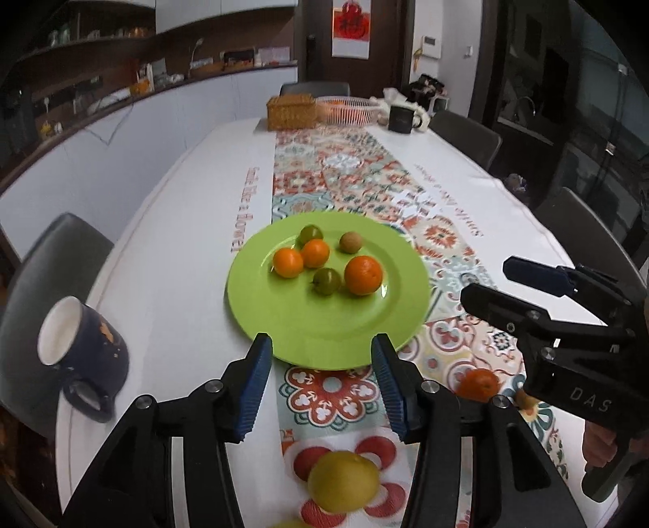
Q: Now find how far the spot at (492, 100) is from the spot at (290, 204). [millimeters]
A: 1889
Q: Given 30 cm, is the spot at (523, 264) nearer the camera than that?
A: yes
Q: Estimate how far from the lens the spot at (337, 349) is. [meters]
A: 0.208
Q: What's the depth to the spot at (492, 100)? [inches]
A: 45.1
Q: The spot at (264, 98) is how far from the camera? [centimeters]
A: 138.9
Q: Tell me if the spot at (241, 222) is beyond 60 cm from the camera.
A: no
